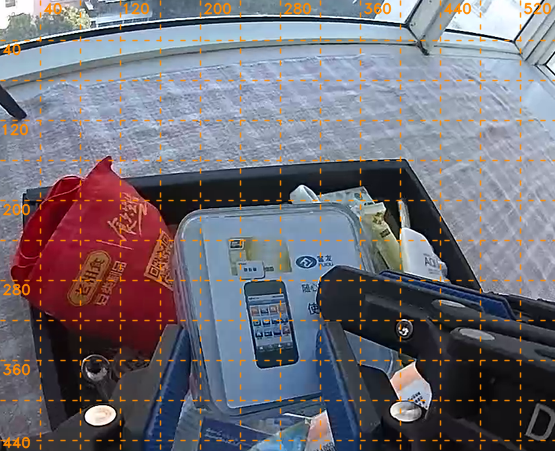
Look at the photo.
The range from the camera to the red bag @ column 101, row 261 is 19.5 cm.
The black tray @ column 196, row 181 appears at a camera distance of 28.7 cm.
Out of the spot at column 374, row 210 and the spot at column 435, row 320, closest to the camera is the spot at column 435, row 320.
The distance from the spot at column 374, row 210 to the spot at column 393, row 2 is 48.3 cm.
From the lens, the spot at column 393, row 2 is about 62.6 cm away.
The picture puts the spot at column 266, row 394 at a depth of 10.8 cm.
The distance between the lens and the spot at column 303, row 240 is 12.8 cm.
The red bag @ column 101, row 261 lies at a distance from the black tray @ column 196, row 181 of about 10.9 cm.
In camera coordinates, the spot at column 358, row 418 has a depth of 7.9 cm.
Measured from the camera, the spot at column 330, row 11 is 58.1 cm away.
